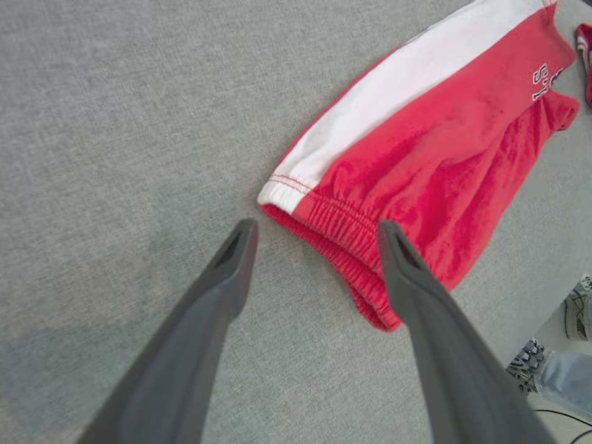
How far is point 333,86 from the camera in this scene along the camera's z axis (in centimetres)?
18.3

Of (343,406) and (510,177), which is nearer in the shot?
(343,406)

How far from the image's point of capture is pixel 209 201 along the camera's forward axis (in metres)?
0.15

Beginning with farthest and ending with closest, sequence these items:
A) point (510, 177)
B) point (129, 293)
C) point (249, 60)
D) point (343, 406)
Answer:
point (510, 177), point (343, 406), point (249, 60), point (129, 293)

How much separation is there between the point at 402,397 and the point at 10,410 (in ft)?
0.71

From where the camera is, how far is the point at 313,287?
0.572ft

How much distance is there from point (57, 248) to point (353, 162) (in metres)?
0.14

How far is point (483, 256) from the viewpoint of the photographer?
0.771 feet

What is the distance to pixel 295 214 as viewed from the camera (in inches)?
5.79

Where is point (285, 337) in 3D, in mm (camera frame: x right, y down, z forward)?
(-6, 64, 168)

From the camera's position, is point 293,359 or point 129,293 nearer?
point 129,293

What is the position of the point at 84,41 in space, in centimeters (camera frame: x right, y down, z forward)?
(-9.8, -8.4, 13.6)

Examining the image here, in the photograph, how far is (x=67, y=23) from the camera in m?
0.13

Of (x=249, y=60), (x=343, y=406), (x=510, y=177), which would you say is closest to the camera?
(x=249, y=60)

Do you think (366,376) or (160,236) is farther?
(366,376)

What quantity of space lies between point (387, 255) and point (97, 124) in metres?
0.14

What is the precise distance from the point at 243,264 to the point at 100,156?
98 mm

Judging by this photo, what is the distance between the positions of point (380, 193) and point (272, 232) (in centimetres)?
6.1

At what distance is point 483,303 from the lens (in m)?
0.24

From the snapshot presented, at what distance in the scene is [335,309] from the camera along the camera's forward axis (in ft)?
0.59

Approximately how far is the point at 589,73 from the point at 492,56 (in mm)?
227

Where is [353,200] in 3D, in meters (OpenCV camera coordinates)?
(0.028, -0.011, 0.147)

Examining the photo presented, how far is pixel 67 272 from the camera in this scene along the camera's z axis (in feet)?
0.43
